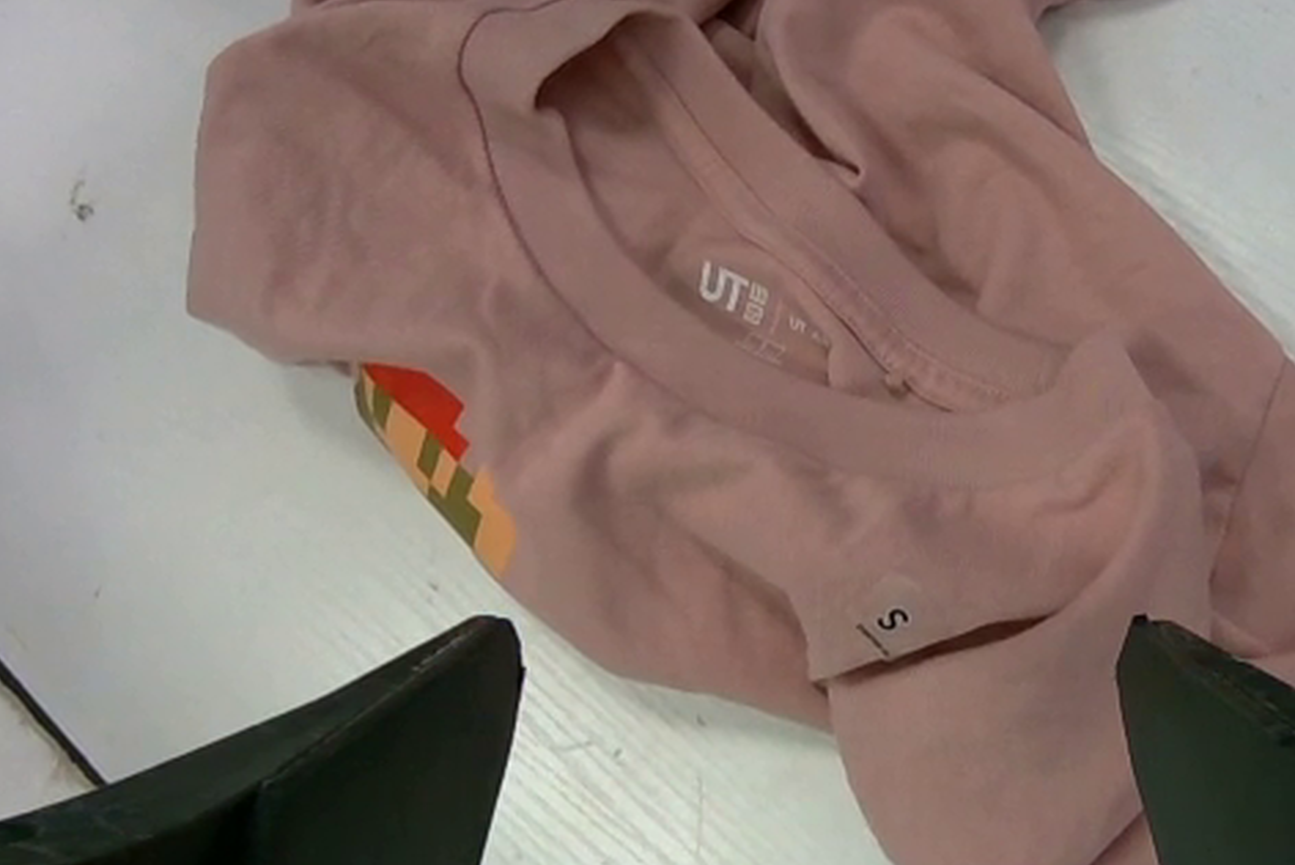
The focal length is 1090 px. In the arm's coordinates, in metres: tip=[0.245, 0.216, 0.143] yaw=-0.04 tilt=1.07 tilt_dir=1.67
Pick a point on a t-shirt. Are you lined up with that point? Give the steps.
T-shirt: pixel (709, 240)
Going straight down, the gripper lands at: (929, 665)
Offset right in the image ≈ -0.059 m
Offset up in the image ≈ 0.114 m
Image right, in the arm's axes = (cos(yaw), sin(yaw)) = (cos(-0.04), sin(-0.04)) = (0.999, -0.040)
Image up, in the arm's axes = (-sin(yaw), cos(yaw)) = (0.040, 0.999)
Move = offset right * image right + offset up * image up = -0.059 * (0.999, -0.040) + 0.114 * (0.040, 0.999) = (-0.054, 0.116) m
New position = tip + move = (0.245, 0.216) + (-0.054, 0.116) = (0.191, 0.332) m
Length of the move = sqrt((-0.054)^2 + 0.116^2) = 0.128 m
Lined up (within 0.02 m)? 0.128 >= 0.02, so no
